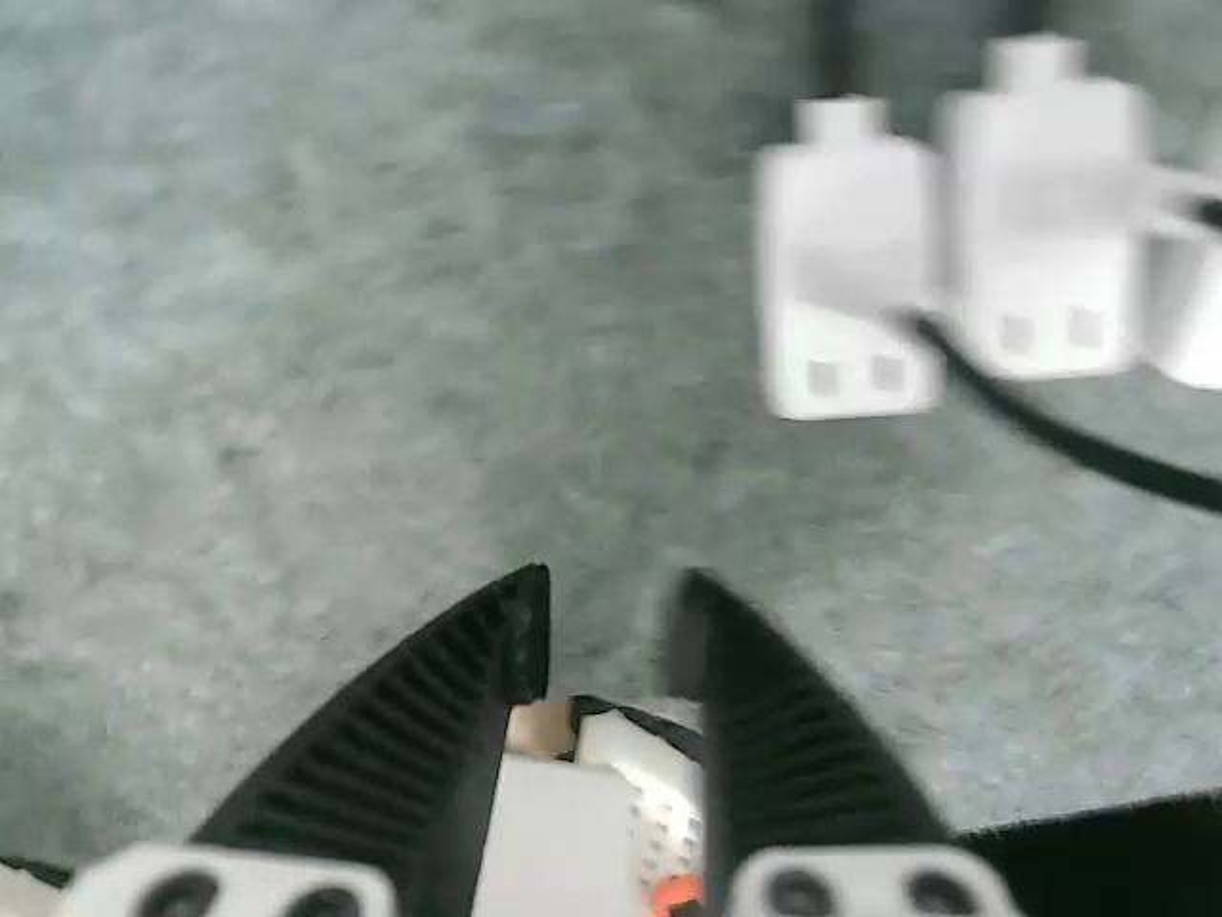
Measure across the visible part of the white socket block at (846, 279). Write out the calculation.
Real size ≈ 5.7 cm
Edges: (840, 98), (852, 415)
Size in the image = √((852 - 840)² + (415 - 98)²) = 317 px
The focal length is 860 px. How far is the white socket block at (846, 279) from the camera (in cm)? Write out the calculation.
Distance = focal length × real size / size in the image = 860 × 5.7 / 317 = 15.5 cm
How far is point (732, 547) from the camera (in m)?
0.212
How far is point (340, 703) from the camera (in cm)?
9.6
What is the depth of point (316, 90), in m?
0.162
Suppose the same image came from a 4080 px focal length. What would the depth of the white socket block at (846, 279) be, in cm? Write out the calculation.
Distance = focal length × real size / size in the image = 4080 × 5.7 / 317 = 73.4 cm
